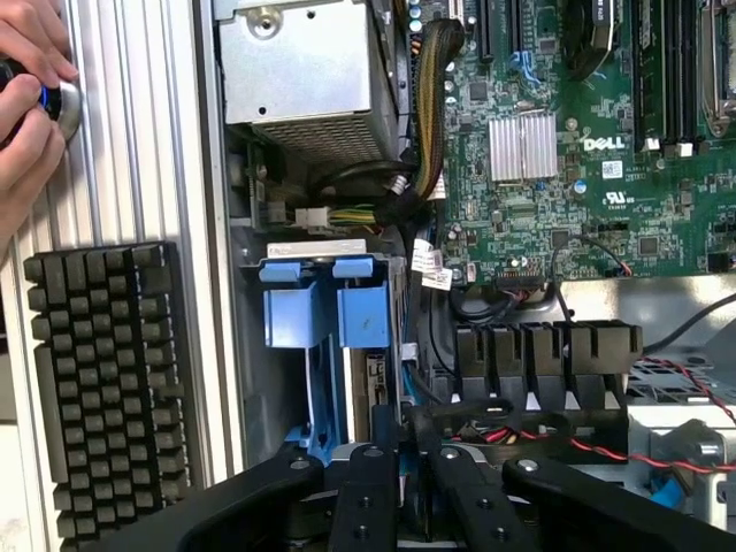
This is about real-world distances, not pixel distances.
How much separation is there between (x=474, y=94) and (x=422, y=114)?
0.093 metres

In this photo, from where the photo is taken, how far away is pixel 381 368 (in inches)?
8.12

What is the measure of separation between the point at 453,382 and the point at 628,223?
171 millimetres

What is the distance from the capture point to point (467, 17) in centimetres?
31.1

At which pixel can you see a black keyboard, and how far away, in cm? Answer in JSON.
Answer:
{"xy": [97, 391], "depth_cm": 36.8}

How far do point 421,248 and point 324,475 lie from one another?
0.187 meters

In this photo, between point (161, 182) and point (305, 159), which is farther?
point (161, 182)

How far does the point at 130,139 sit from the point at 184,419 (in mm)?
239

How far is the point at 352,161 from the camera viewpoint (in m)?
0.278

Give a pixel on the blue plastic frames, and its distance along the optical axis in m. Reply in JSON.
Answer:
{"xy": [322, 305], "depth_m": 0.218}

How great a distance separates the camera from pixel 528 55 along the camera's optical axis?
30.7cm

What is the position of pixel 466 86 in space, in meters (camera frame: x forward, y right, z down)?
(0.319, 0.070, -0.138)

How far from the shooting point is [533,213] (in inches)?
12.55

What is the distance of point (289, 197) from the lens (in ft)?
0.817

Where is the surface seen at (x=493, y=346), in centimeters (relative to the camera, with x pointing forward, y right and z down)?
(25.6, 7.2, 3.7)

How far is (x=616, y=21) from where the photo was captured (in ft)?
0.785

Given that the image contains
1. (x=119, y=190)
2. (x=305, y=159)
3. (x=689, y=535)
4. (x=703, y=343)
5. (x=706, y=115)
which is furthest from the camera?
(x=119, y=190)

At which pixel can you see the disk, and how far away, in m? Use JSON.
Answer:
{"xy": [375, 386], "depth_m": 0.205}

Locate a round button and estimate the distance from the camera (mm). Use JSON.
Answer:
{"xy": [61, 102], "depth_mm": 364}

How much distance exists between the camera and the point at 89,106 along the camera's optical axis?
1.261 feet

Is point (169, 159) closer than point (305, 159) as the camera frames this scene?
No
